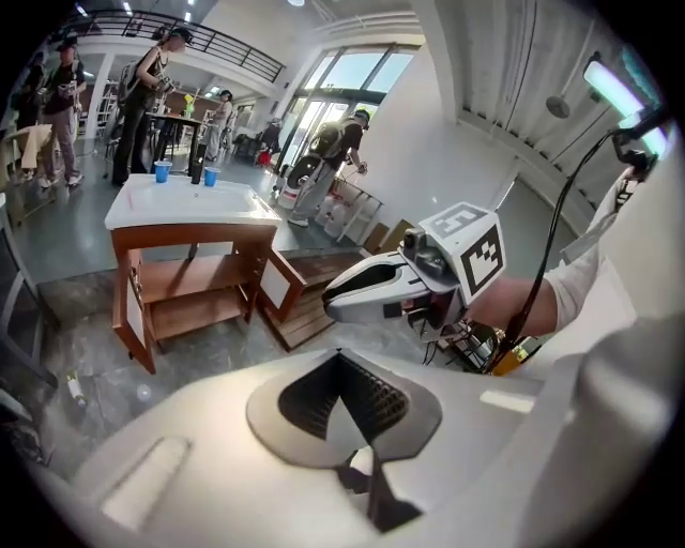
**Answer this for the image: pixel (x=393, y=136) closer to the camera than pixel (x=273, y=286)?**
No

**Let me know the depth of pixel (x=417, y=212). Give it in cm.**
217 centimetres

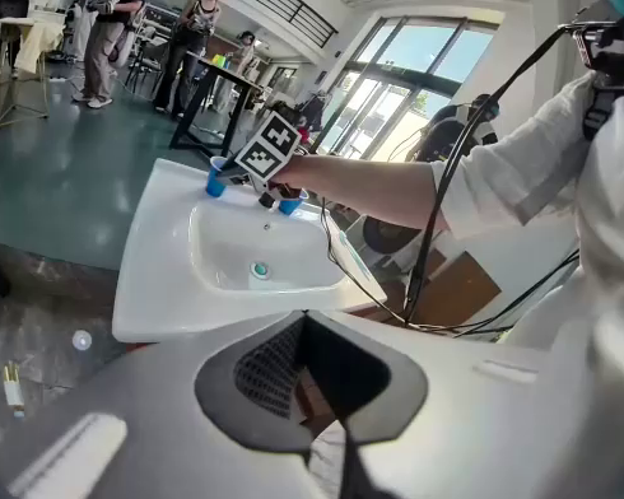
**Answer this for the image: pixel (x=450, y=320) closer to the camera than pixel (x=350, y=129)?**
Yes

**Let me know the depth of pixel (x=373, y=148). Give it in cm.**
321 centimetres

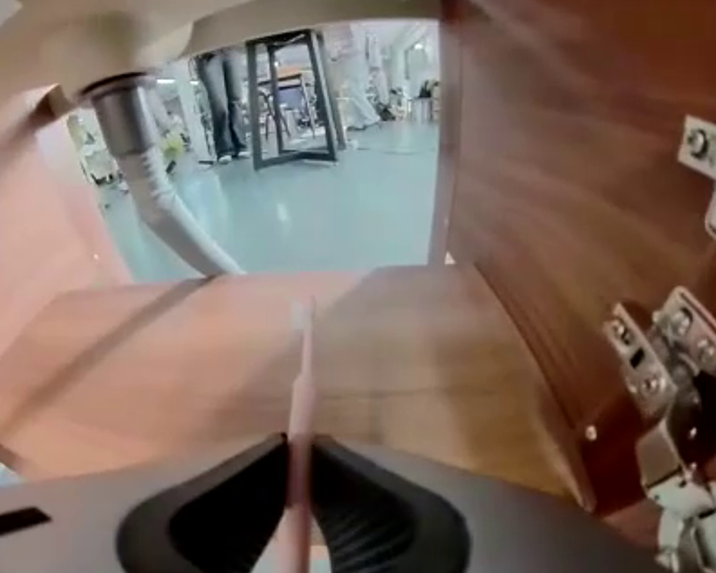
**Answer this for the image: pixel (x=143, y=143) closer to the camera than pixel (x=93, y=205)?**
Yes

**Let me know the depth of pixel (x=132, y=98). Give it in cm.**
12 centimetres

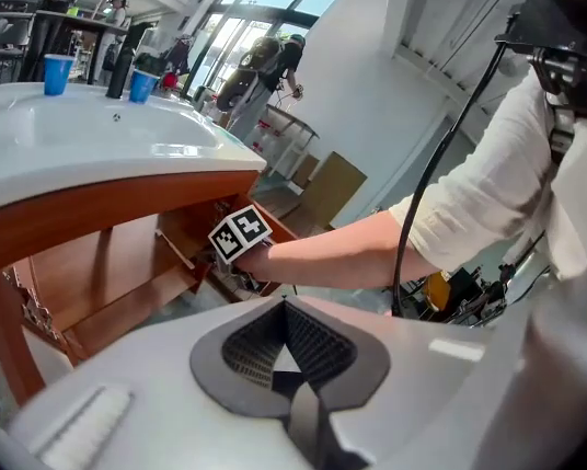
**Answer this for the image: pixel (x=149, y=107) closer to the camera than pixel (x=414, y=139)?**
Yes

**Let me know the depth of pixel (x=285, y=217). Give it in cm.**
175 centimetres

